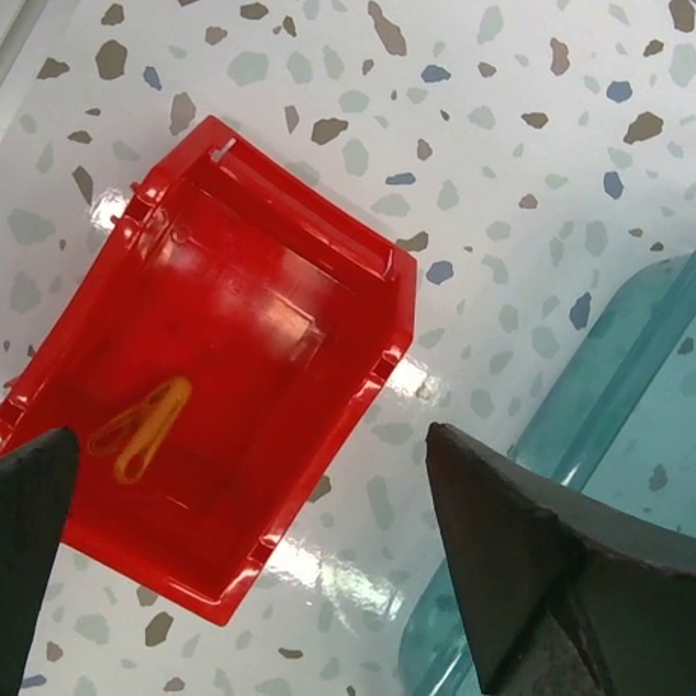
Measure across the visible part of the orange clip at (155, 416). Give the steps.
Real size ≈ 5.1 cm
Opposite edges: (116, 456), (189, 383)
Size in pixels = sqrt((189 - 116)^2 + (456 - 383)^2) = 103 px
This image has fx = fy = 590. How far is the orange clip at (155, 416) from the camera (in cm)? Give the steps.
Distance = focal length * real size / size in pixels = 590 * 5.1 / 103 = 29.2 cm
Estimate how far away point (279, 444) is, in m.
0.28
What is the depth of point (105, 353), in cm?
29.3
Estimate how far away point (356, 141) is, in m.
0.31
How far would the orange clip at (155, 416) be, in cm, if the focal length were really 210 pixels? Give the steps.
Distance = focal length * real size / size in pixels = 210 * 5.1 / 103 = 10.4 cm
